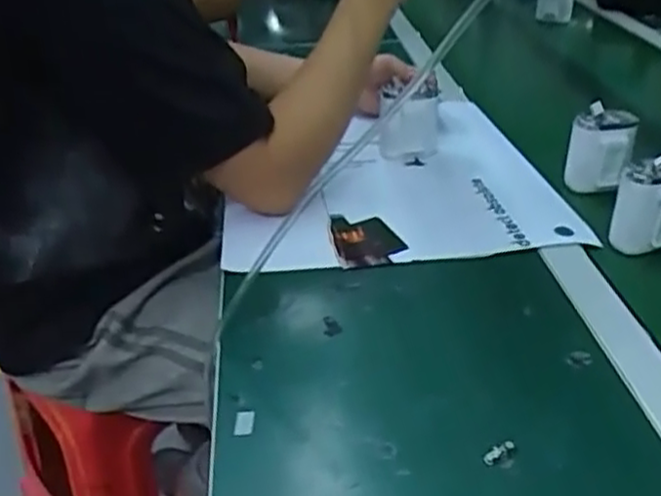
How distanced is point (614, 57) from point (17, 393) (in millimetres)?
1321

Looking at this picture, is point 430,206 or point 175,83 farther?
point 430,206

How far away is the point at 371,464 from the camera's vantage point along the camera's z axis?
1.511 ft

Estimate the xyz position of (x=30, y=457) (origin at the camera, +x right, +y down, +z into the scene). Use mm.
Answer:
(-474, 332, 1159)

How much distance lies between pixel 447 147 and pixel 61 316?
483 mm

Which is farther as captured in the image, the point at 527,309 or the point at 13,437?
the point at 13,437

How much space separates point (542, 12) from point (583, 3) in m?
0.27

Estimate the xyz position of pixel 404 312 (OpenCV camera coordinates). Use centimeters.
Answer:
(6.1, 5.3, 58.6)

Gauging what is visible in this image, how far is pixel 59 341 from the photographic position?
0.81 metres

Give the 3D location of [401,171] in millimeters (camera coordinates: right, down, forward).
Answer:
(83, -90, 839)

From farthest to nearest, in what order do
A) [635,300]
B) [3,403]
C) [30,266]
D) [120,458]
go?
[3,403] > [120,458] > [30,266] > [635,300]

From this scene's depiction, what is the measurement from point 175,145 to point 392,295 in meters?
0.30

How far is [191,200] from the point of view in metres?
0.87

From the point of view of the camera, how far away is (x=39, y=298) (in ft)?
2.58

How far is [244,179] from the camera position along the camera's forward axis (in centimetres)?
72.1

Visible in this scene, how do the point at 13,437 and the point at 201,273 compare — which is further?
the point at 13,437

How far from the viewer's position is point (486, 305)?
0.58 meters

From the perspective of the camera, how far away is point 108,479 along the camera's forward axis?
0.99m

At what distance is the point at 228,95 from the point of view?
26.47 inches

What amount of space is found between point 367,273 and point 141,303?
30.3cm

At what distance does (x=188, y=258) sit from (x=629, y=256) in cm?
49.8

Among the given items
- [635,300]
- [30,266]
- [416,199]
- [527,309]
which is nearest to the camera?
[527,309]

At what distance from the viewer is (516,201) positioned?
80.3 cm
